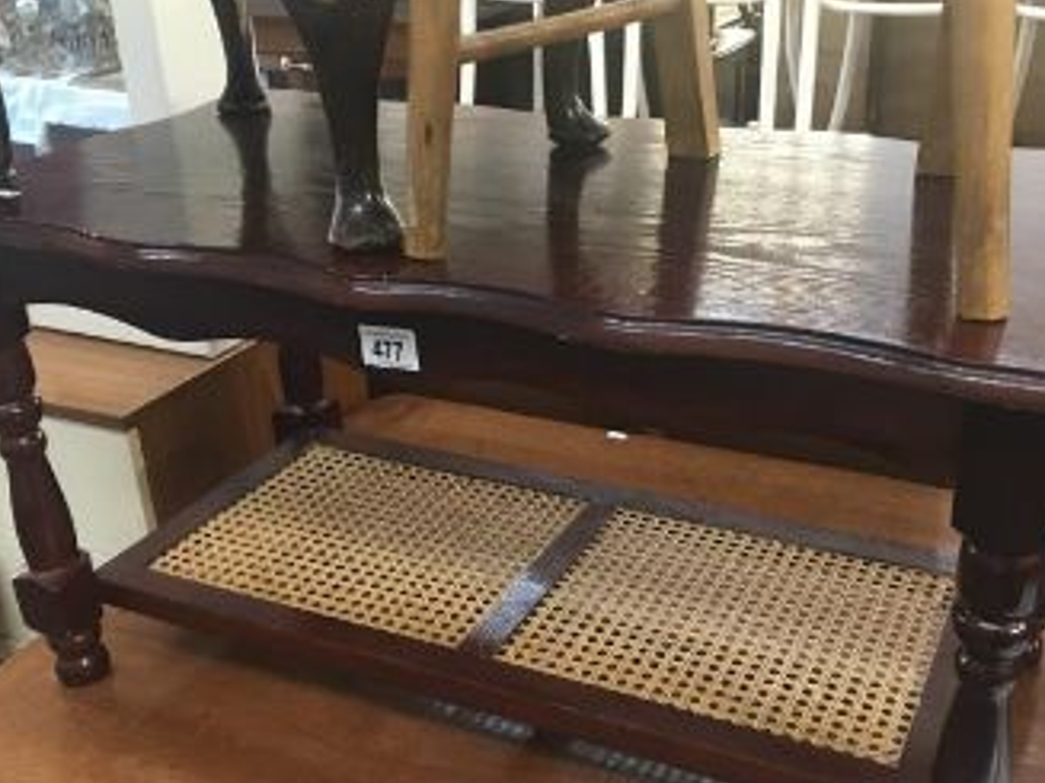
Which has the larger distance to the camera, the lower shelf frame at column 538, row 688 or point column 880, row 349? Reply in plain English. -> Of the lower shelf frame at column 538, row 688 and point column 880, row 349, the one farther from the camera is the lower shelf frame at column 538, row 688.
Next, the distance between the coffee table top at column 618, row 247 and point column 880, row 349. Reply in plain English. -> The coffee table top at column 618, row 247 and point column 880, row 349 sit about 0.7 feet from each other.
Find the depth of the coffee table top at column 618, row 247. Reply in plain English. -> The coffee table top at column 618, row 247 sits 3.7 feet from the camera.
Could you tell me how far apart point column 611, row 627 and the lower shelf frame at column 538, row 688 really are? Reply in plain English. -> The distance of point column 611, row 627 from the lower shelf frame at column 538, row 688 is about 0.4 feet.
How far from the camera would you say point column 714, row 682 is? Reply in plain English. -> Seen from the camera, point column 714, row 682 lies at a depth of 4.1 feet.
Guess how far point column 611, row 627 is from the lens. Reply in plain English. -> Seen from the camera, point column 611, row 627 lies at a depth of 4.4 feet.
depth from camera for point column 471, row 573
Reply in plain English. -> Along the camera's viewing axis, point column 471, row 573 is 4.7 feet out.
